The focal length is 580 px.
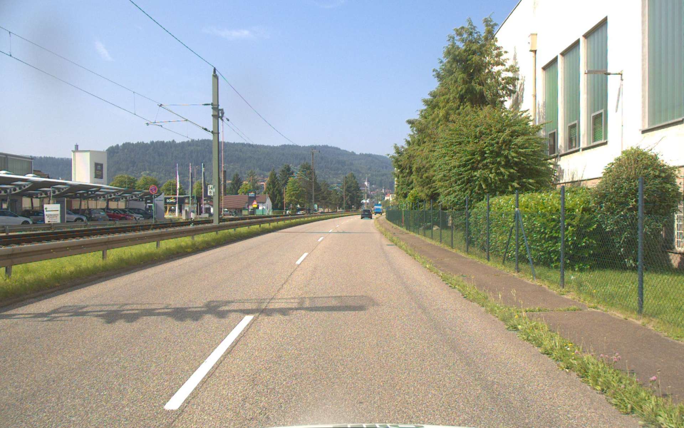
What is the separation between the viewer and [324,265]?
15821 millimetres

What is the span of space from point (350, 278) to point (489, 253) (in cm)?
658

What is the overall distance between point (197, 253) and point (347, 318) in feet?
38.9

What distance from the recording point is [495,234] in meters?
16.6

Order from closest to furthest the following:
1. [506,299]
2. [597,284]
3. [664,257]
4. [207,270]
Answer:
[506,299], [597,284], [207,270], [664,257]

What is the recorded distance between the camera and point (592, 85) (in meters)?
20.5

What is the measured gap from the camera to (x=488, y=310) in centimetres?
901

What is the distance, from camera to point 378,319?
26.9 ft

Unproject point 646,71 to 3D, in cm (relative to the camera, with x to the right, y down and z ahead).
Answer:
(858, -380, 1650)

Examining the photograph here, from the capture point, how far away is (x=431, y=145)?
1000 inches

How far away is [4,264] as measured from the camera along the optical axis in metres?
9.61

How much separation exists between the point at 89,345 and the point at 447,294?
638cm

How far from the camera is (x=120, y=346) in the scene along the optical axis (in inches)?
251

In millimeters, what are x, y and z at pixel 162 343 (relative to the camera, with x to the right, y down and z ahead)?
(-2097, 1435, 6524)

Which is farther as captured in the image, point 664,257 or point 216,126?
point 216,126

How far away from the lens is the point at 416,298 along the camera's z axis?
1011cm

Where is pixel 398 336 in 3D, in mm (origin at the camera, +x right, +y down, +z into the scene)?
(621, 1468, 7022)

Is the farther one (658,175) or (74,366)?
(658,175)

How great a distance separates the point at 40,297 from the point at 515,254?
36.2 ft

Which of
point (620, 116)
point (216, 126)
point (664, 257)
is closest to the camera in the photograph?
point (664, 257)

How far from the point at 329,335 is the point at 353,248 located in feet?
52.0

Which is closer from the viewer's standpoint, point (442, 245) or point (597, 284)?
point (597, 284)

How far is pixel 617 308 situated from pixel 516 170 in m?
11.5
